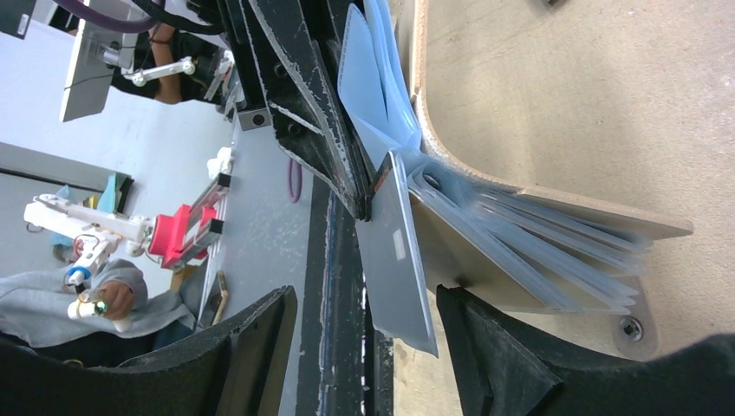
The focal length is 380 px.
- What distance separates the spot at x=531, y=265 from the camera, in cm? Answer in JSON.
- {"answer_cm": 11.2}
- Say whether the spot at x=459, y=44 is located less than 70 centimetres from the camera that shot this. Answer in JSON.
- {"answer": true}
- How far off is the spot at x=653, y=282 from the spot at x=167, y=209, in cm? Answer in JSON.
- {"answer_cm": 309.9}
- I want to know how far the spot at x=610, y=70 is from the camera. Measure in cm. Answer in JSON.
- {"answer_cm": 21.1}
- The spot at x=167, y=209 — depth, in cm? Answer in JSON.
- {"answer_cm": 278.4}
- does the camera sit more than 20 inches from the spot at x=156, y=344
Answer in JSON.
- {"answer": true}
